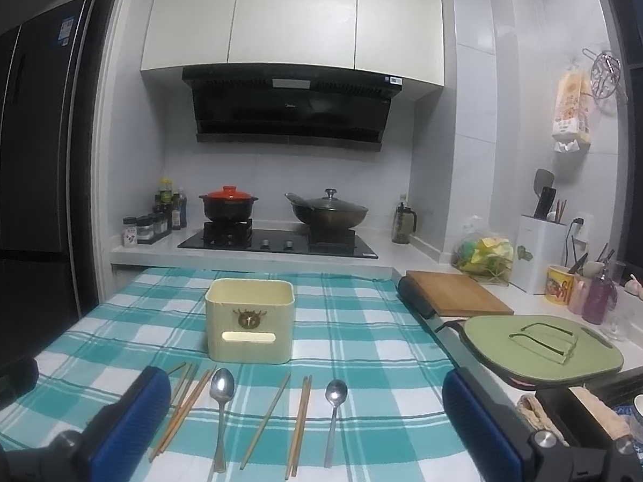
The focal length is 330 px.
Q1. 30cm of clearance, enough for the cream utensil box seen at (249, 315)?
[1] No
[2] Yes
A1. 2

